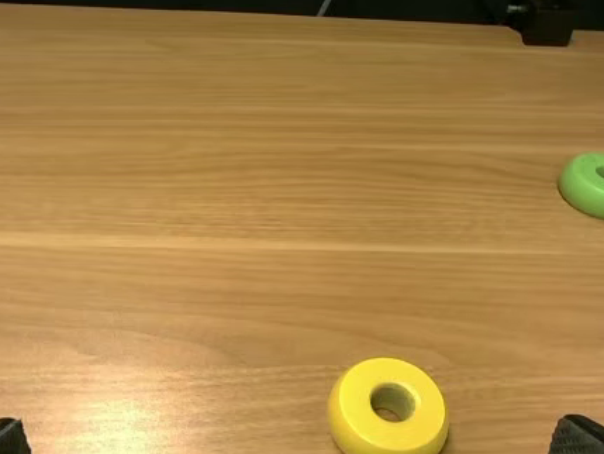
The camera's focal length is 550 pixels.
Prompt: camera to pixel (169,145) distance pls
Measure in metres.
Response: Somewhere near 0.382 meters.

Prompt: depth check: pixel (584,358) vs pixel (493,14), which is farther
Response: Pixel (493,14) is farther.

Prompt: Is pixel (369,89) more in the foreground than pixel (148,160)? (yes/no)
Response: No

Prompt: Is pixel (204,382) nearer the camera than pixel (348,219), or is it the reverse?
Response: pixel (204,382)

